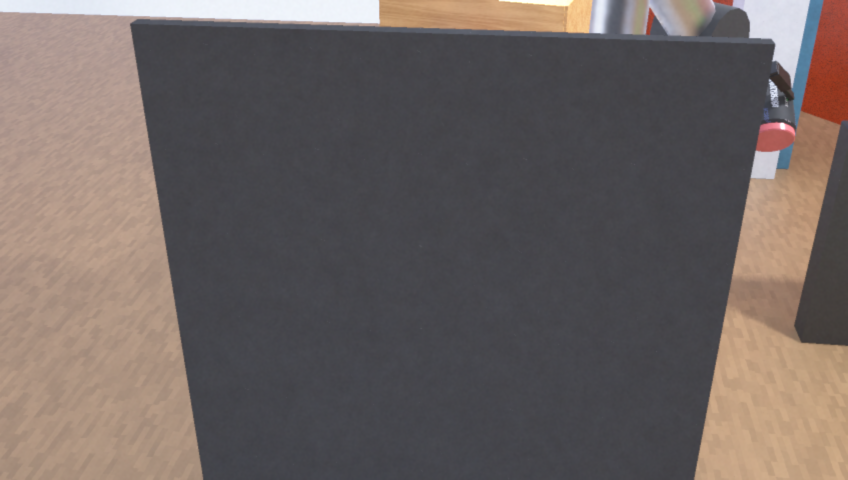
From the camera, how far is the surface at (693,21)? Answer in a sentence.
From the viewpoint of this photo, the surface at (693,21) is 1.34 metres away.

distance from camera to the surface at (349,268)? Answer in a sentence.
Along the camera's viewing axis, the surface at (349,268) is 1.06 metres out.

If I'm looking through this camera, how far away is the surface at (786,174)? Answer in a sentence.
In camera coordinates, the surface at (786,174) has a depth of 3.84 metres.

